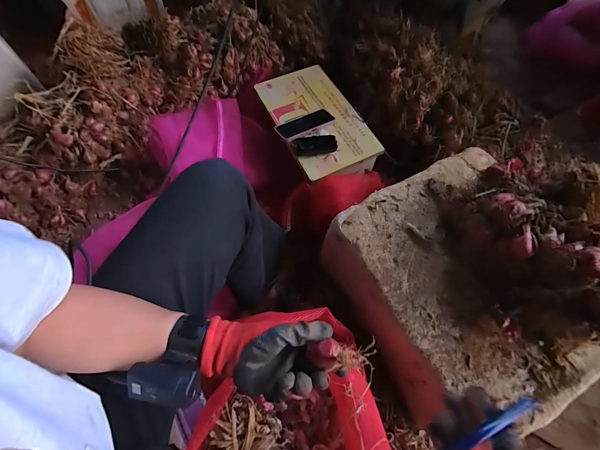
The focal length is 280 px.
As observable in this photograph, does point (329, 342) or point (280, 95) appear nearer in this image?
point (329, 342)

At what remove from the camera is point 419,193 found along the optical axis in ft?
1.930

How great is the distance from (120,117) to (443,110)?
999mm

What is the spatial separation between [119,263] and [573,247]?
627 millimetres

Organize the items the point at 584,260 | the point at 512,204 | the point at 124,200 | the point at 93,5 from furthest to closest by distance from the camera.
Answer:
the point at 93,5 > the point at 124,200 > the point at 512,204 > the point at 584,260

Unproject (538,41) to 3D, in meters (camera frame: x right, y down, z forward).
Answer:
(1.275, -0.979, 1.502)

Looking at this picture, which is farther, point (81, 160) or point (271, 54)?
point (271, 54)

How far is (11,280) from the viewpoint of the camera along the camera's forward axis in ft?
0.779

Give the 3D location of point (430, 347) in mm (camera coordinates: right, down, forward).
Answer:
(215, 201, 463)

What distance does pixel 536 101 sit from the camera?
4.341 feet

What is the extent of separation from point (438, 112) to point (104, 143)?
40.63 inches

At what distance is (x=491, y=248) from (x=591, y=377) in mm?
256

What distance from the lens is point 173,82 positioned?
0.901 meters

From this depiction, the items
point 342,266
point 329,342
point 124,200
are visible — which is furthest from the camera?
point 124,200

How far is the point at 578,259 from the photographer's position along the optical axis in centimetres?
38.0

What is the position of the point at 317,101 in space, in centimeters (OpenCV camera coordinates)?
(5.5, -39.0, 88.8)

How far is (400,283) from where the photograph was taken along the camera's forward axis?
0.506 meters

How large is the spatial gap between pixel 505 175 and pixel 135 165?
0.972 metres

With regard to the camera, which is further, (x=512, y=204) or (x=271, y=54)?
(x=271, y=54)

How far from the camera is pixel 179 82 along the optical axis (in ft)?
2.950

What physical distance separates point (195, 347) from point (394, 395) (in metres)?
0.486

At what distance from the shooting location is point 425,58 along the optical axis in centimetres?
83.9

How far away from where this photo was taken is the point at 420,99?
838 millimetres
